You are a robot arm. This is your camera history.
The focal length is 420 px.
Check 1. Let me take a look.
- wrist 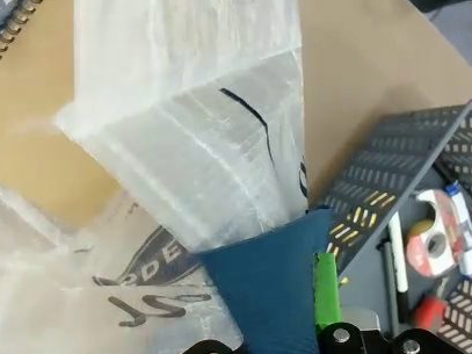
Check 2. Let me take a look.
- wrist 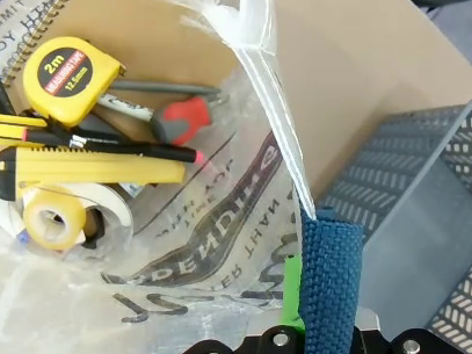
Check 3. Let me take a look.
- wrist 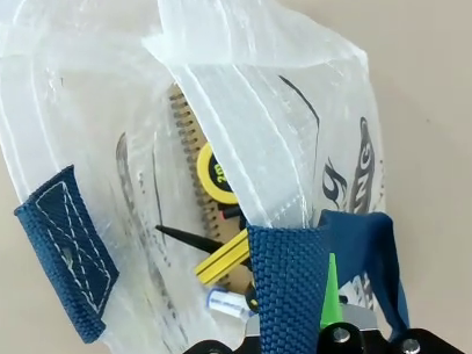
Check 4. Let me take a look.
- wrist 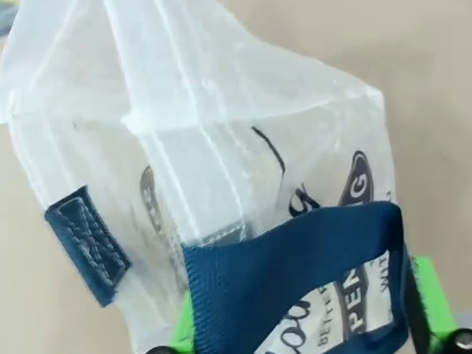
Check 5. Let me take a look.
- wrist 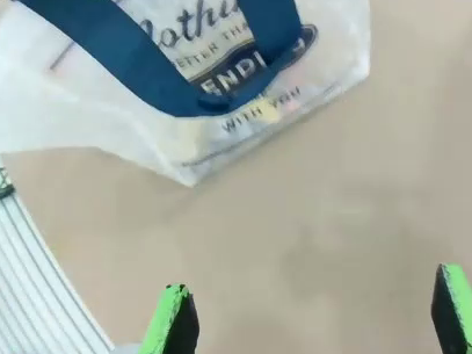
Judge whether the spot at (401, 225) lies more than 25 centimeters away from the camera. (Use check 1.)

Yes

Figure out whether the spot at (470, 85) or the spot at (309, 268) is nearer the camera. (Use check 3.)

spot at (309, 268)

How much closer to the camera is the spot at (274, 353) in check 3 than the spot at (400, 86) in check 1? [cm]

28.7

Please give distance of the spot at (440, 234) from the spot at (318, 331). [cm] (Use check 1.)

32.9

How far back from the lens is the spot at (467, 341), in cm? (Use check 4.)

8.8

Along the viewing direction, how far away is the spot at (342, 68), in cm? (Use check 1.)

36.2

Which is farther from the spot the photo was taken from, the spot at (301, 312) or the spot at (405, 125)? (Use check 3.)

spot at (405, 125)

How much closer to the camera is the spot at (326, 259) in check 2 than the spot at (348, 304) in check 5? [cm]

28.6

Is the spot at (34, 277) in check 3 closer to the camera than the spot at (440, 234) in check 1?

No

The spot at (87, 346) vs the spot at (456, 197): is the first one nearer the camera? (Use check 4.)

No

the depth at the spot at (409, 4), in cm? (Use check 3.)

33.2

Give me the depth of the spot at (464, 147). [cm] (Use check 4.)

33.7

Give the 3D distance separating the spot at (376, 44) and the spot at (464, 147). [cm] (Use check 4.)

12.7

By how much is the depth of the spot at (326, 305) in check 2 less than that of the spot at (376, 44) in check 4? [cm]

27.8

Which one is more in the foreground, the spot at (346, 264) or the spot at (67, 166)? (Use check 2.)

spot at (346, 264)

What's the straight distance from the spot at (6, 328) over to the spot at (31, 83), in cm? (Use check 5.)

49.4

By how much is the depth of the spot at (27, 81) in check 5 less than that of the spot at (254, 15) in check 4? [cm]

18.0

